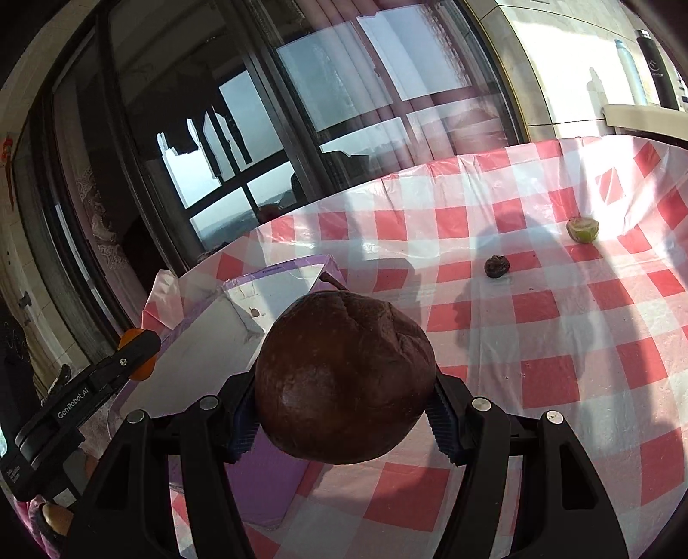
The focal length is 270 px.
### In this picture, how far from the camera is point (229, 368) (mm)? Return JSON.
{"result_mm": 422}

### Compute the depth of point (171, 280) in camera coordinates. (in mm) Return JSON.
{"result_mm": 382}

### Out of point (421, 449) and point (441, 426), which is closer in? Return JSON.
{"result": "point (441, 426)"}

